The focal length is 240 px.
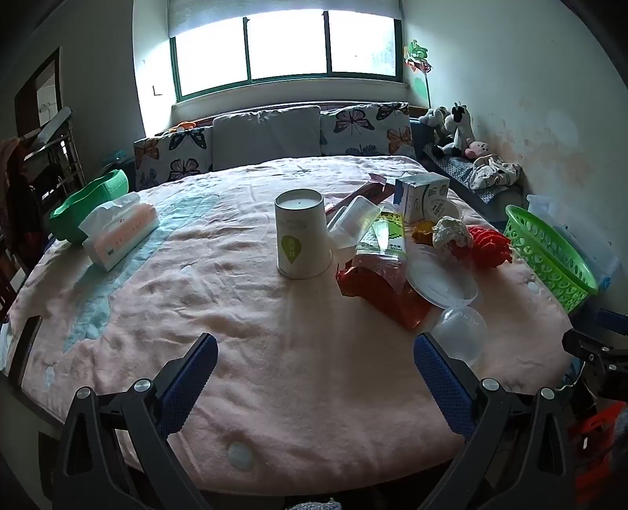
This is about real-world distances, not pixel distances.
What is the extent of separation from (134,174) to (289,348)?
153.0cm

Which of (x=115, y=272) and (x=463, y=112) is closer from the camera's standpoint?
(x=115, y=272)

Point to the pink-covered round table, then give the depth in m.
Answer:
[236, 298], 0.261 m

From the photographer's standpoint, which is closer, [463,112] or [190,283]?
[190,283]

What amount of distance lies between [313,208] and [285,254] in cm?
6.2

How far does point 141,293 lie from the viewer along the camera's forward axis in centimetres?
27.1

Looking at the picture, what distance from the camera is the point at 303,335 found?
22.0cm

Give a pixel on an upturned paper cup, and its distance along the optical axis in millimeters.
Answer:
(301, 234), 248 millimeters

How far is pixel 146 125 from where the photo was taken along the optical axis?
112.0cm

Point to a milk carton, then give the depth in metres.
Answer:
(424, 198), 0.344 metres

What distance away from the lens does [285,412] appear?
0.164 meters

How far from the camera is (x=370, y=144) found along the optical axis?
3.773 ft

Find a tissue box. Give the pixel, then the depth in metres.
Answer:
(118, 232), 0.327 metres

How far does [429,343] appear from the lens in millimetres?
97

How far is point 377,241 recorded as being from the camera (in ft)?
0.779

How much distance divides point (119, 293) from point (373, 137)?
1.289 metres

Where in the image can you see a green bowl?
(88, 203)

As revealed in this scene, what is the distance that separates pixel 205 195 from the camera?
1.626ft

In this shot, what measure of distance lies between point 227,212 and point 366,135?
3.388 ft

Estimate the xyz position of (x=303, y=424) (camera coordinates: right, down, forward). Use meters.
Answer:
(-0.007, 0.120, 0.156)

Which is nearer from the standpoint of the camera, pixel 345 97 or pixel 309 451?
pixel 309 451

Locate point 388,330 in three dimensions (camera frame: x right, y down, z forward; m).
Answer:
(0.072, 0.061, 0.218)

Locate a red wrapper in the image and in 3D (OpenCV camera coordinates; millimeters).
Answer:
[384, 294], at (71, 27, 230)
